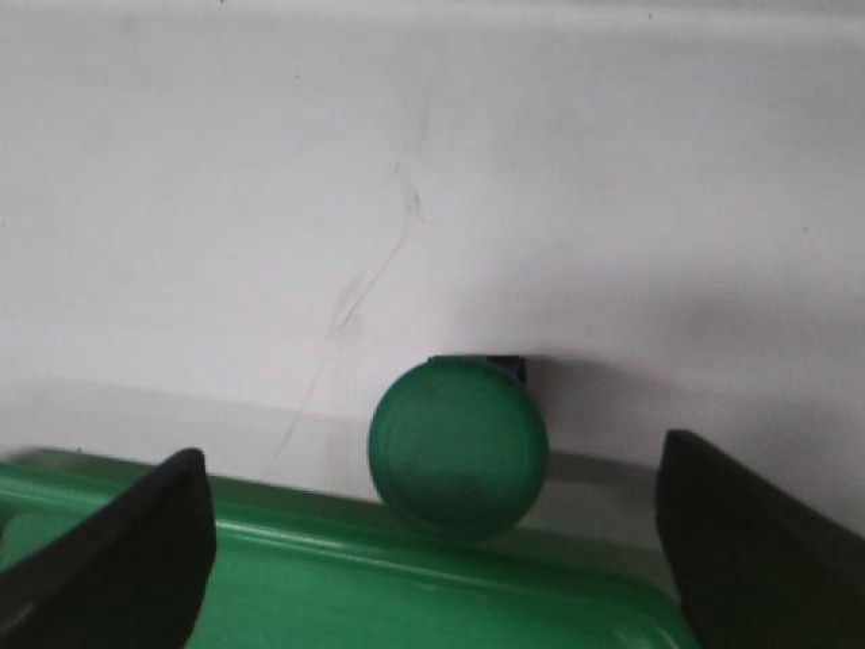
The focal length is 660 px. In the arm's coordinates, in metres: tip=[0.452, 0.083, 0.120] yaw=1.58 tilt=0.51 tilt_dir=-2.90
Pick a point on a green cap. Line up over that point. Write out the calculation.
Green cap: at (460, 446)
Spot straight below the gripper: (459, 474)
Offset right in the image ≈ 0.000 m
Offset up in the image ≈ 0.006 m
Image right, in the arm's axes = (cos(yaw), sin(yaw)) = (cos(1.58), sin(1.58)) = (-0.009, 1.000)
Image up, in the arm's axes = (-sin(yaw), cos(yaw)) = (-1.000, -0.009)
Move = offset right × image right + offset up × image up = 0.000 × (-0.009, 1.000) + 0.006 × (-1.000, -0.009) = (-0.006, 0.000) m
New position = tip + move = (0.452, 0.083) + (-0.006, 0.000) = (0.446, 0.083) m
Distance to move = √((-0.006)² + 0.000²) = 0.006 m
Lined up already (within 0.02 m)? 0.006 < 0.02, so yes
